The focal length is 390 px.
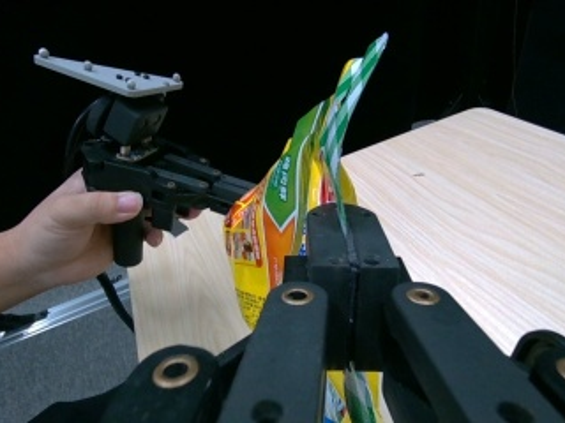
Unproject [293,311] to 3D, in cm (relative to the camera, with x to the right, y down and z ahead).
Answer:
(0.2, 1.7, 6.7)

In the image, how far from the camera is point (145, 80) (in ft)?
0.917

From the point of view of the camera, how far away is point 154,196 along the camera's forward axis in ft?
0.919

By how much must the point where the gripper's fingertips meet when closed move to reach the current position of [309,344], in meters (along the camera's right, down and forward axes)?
(-0.011, 0.014, -0.053)

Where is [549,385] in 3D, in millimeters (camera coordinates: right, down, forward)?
(38, 24, 51)

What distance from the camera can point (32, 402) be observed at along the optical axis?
1066 millimetres

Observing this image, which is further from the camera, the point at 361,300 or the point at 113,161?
the point at 113,161

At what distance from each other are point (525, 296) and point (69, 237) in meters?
0.372

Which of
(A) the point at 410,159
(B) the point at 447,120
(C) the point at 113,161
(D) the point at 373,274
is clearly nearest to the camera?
(D) the point at 373,274

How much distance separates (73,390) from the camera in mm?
1071

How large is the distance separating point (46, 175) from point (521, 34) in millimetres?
1602

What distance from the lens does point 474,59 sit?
1.304 m

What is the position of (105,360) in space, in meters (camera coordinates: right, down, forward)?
(-0.508, 0.429, 1.129)

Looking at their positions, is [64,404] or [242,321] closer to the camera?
[242,321]

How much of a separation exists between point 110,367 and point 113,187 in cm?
101.5

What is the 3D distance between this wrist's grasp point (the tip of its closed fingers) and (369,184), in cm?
40.4

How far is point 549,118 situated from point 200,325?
61.33 inches

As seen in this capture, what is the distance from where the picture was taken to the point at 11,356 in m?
1.210

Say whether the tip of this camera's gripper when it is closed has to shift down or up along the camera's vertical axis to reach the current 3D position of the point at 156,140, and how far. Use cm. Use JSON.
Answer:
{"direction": "up", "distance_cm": 6.4}

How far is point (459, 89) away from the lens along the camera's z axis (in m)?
1.423

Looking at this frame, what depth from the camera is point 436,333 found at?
0.195 feet

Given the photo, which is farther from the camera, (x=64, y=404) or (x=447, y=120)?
(x=447, y=120)

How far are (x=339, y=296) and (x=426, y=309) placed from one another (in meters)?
0.019

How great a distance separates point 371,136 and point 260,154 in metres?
0.473

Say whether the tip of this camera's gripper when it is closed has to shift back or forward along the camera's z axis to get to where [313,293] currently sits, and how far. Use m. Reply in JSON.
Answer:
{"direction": "back", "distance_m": 0.040}

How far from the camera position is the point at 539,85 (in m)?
1.344

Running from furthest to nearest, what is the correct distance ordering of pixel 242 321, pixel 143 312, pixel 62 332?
pixel 62 332, pixel 143 312, pixel 242 321
